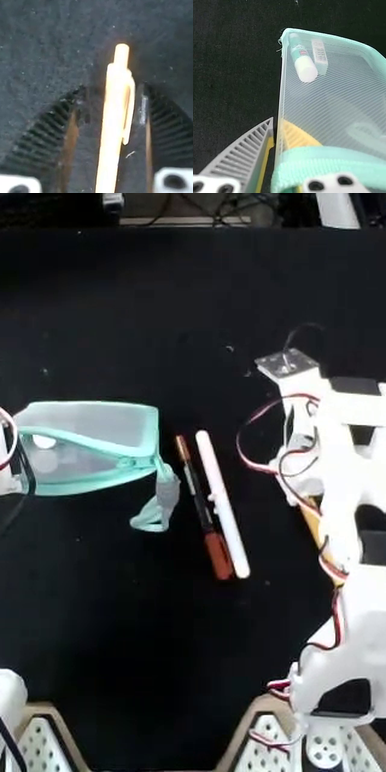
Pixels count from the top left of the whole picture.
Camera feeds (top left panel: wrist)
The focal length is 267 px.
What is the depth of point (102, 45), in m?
0.116
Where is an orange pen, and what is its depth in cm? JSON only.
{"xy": [116, 121], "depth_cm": 12.5}
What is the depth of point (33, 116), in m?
0.138
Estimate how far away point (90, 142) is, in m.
0.144
